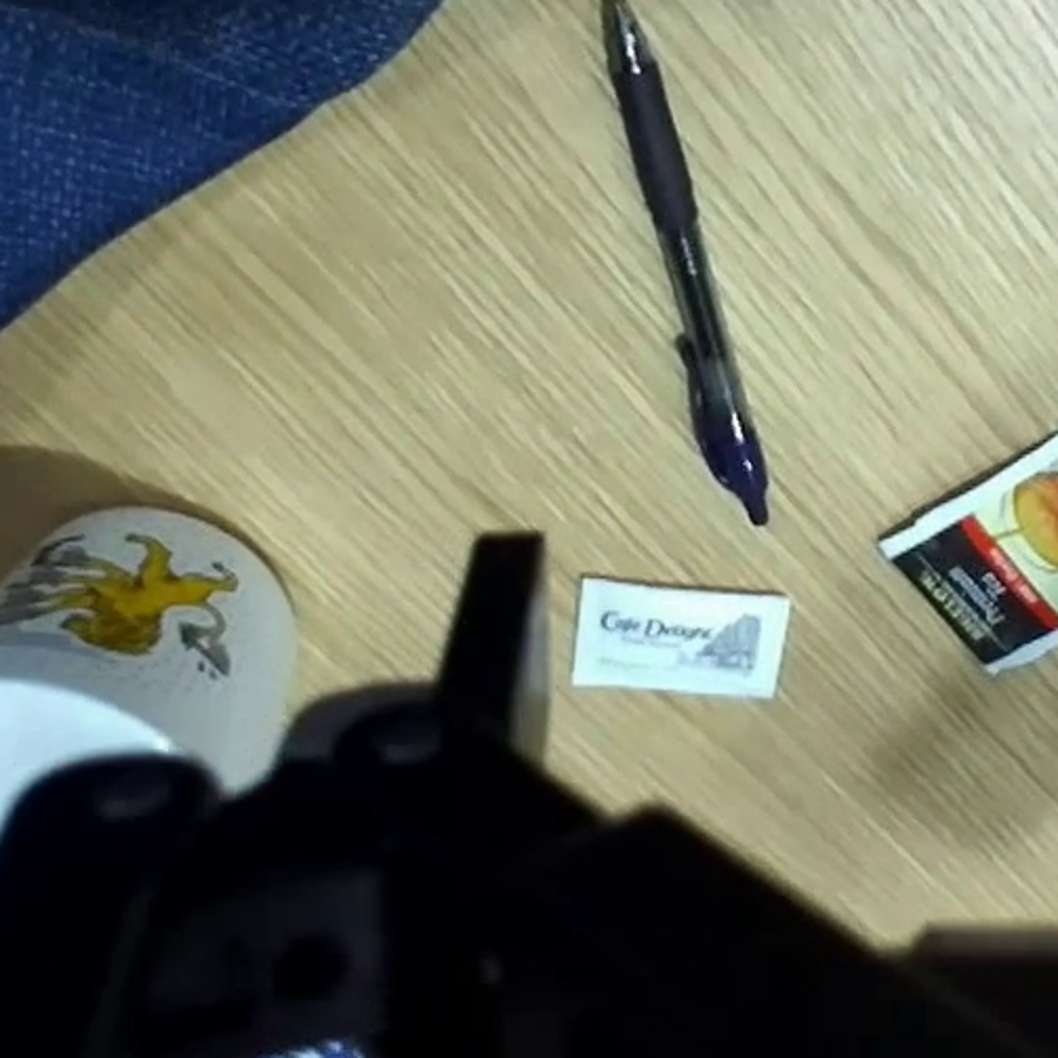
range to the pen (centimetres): 38.6
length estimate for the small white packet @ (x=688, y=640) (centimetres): 5.7
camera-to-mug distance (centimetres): 35.0
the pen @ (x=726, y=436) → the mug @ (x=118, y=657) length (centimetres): 15.2
